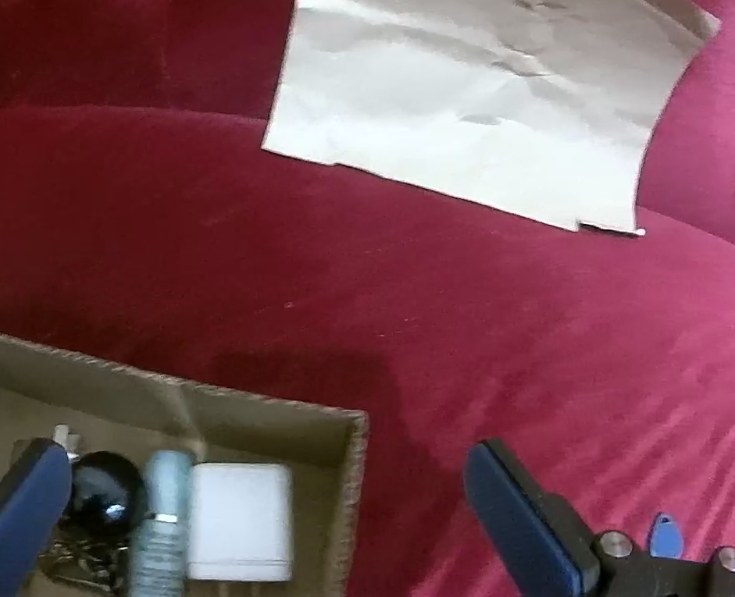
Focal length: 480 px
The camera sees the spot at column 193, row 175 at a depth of 0.32 m.
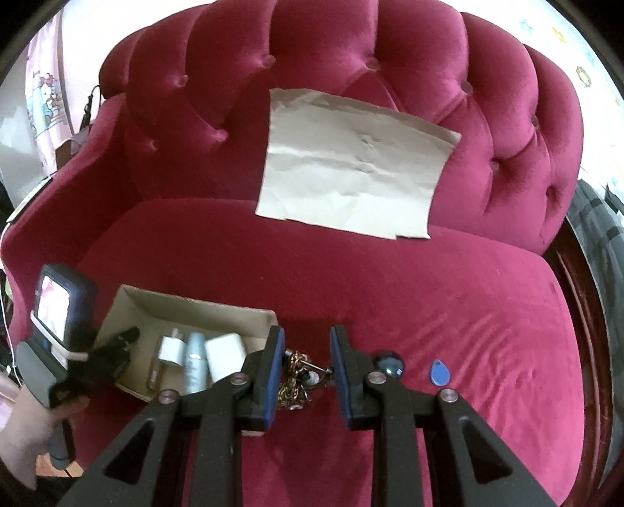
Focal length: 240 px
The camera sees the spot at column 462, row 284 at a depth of 0.32 m.
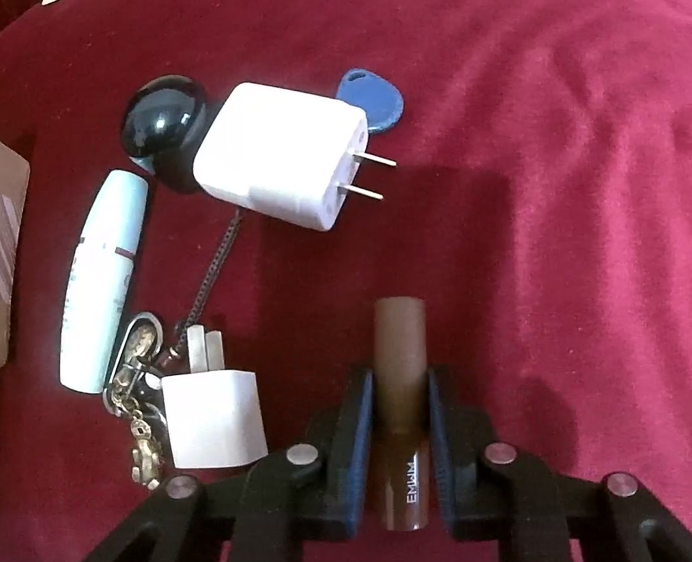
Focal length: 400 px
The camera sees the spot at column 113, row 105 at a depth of 0.18 m.
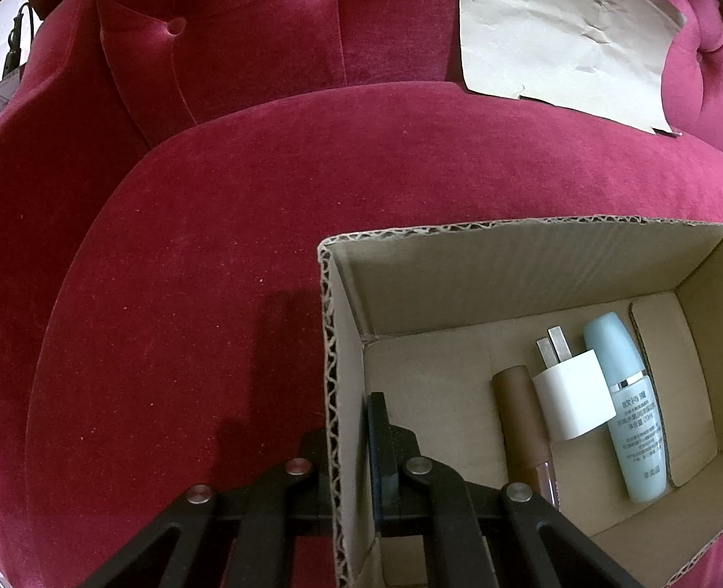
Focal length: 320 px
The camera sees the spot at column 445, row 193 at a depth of 0.18 m.
